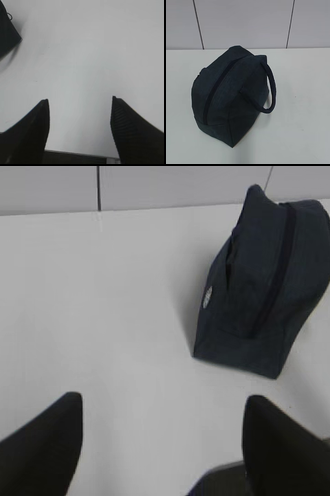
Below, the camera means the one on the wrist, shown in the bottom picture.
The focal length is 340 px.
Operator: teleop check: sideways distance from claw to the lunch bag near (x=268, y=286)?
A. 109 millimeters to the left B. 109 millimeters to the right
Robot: B
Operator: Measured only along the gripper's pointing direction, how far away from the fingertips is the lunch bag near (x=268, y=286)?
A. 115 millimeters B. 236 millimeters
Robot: B
